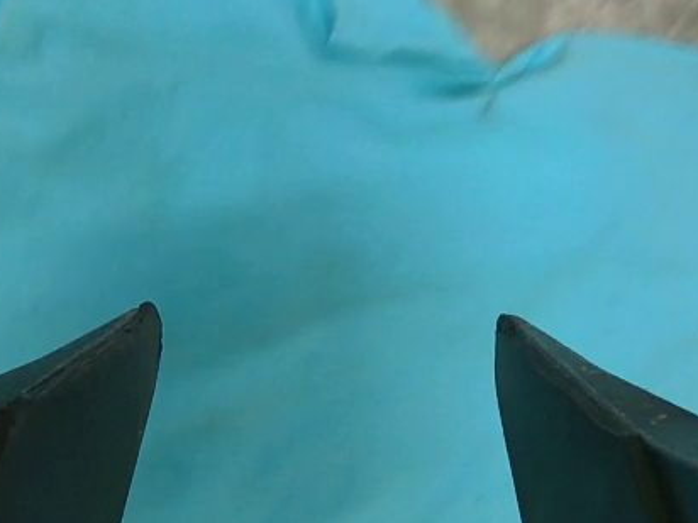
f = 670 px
The range from the camera to the spot at pixel 43,435 is 3.7 inches.
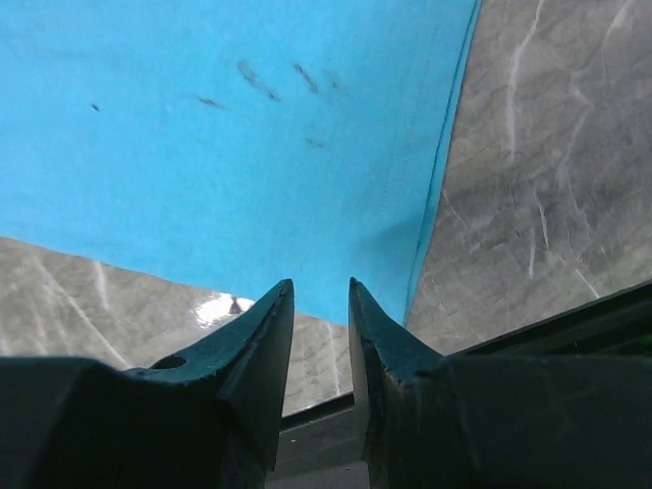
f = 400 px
The range from the camera to the spot at pixel 544,206 is 7.0 inches.
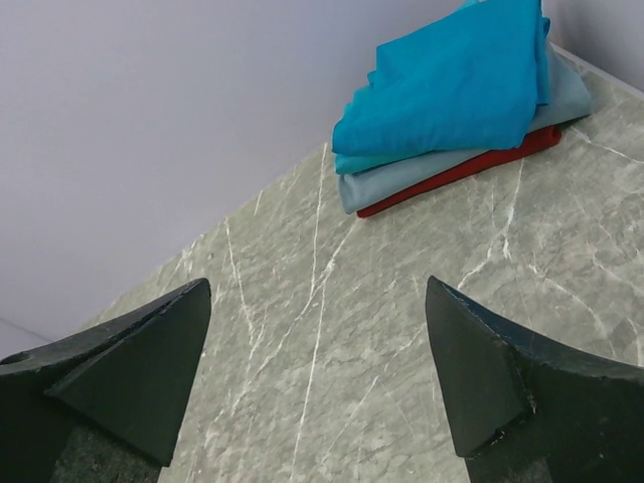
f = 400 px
The range from the camera to the spot at pixel 458,382 is 4.4 inches.
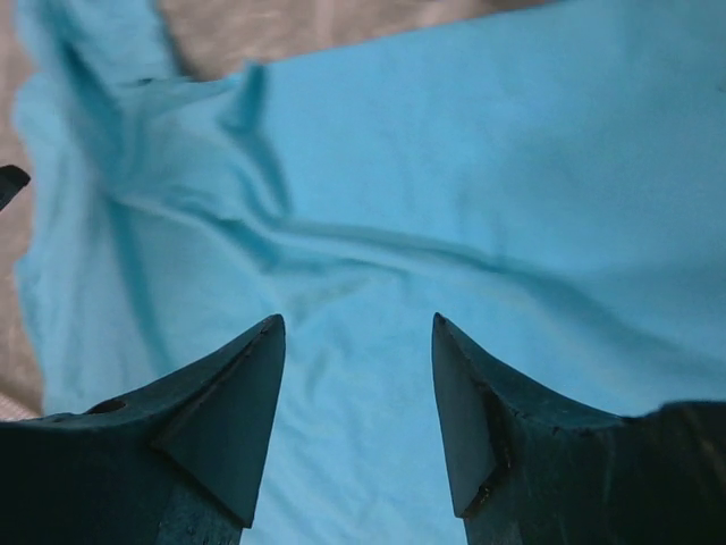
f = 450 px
The range from the camera to the spot at pixel 62,385 is 17.9 inches.
